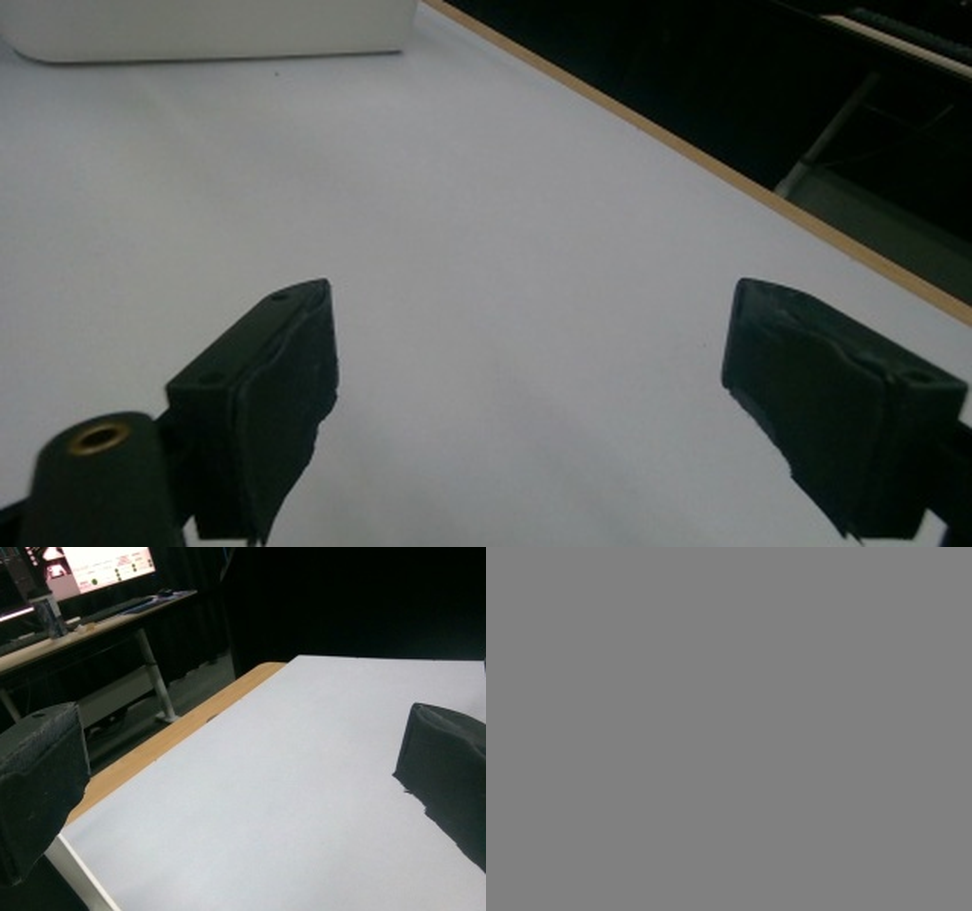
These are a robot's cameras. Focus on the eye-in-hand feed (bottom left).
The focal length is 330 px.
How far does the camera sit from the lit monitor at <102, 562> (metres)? 1.558 m.
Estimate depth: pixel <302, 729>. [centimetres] 47.2 cm.
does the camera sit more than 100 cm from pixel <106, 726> Yes.
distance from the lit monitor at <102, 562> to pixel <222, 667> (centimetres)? 124.8 cm.
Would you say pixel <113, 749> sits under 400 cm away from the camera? Yes.
